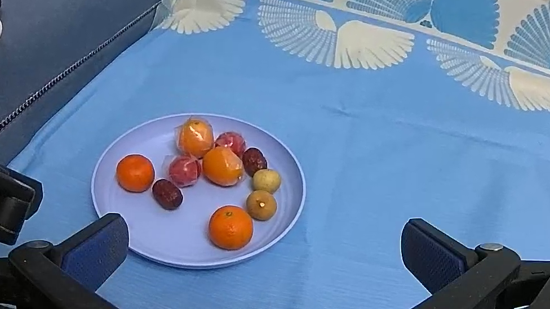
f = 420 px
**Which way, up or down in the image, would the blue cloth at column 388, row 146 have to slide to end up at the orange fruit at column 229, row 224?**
down

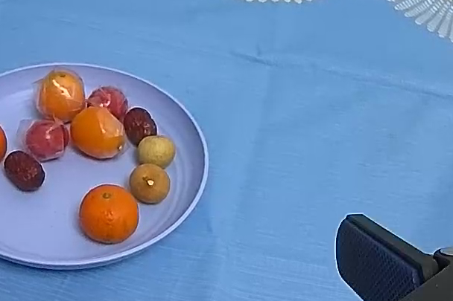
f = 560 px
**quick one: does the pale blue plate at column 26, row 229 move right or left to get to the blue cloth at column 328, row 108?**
right

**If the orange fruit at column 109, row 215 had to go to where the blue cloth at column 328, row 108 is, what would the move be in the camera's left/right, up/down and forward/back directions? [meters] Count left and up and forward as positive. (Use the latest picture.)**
-0.181, 0.060, 0.139

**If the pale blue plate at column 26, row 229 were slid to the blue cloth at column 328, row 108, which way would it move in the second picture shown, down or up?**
up

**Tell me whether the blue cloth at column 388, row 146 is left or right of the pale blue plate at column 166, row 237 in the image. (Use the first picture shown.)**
right

